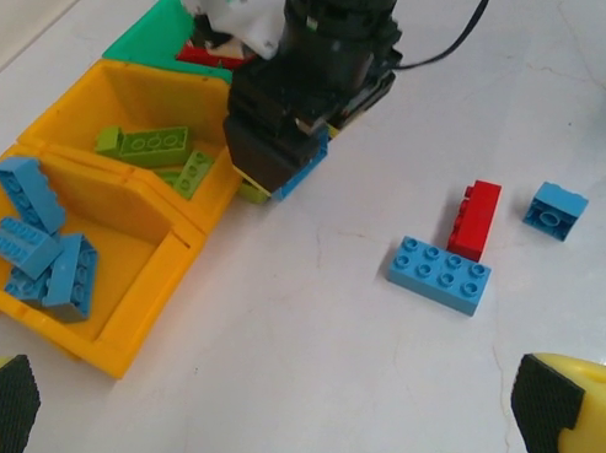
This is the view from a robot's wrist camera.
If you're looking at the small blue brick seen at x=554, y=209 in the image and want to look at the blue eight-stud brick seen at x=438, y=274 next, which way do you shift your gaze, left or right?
Left.

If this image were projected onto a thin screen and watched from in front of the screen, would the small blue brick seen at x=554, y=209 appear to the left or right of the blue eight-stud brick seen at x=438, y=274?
Right.

